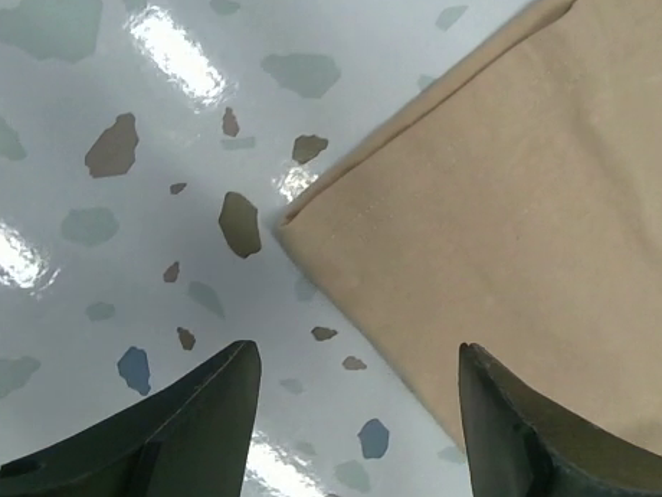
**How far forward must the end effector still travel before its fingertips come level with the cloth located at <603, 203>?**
88 mm

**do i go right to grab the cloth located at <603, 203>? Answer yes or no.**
yes

